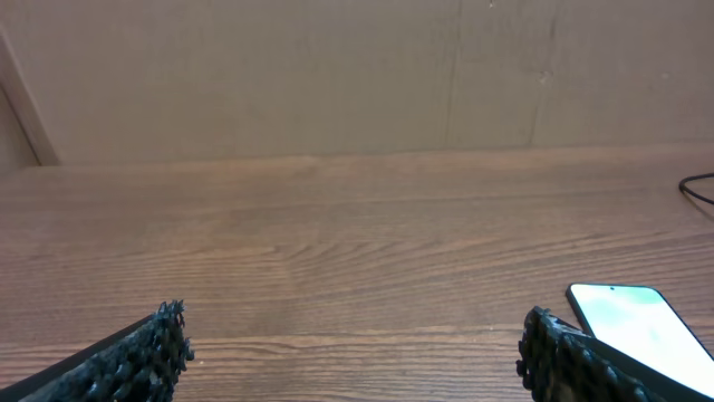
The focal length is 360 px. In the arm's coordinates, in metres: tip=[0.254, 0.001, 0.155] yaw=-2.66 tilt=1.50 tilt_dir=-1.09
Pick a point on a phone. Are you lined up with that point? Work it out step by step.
Phone: pixel (626, 314)
Where the gripper would land if lowered vertically: below the image
Offset right in the image ≈ 0.220 m
Offset up in the image ≈ 0.142 m
Image right, in the arm's axes = (cos(yaw), sin(yaw)) = (cos(-2.66), sin(-2.66)) = (-0.886, -0.463)
Image up, in the arm's axes = (-sin(yaw), cos(yaw)) = (0.463, -0.886)
Move = offset right · image right + offset up · image up = 0.220 · (-0.886, -0.463) + 0.142 · (0.463, -0.886) = (-0.129, -0.228) m
Goal = tip + move = (0.254, 0.001) + (-0.129, -0.228) = (0.125, -0.227) m
Distance to move = √((-0.129)² + (-0.228)²) = 0.262 m
Lined up (within 0.02 m)? 0.262 ≥ 0.02, so no
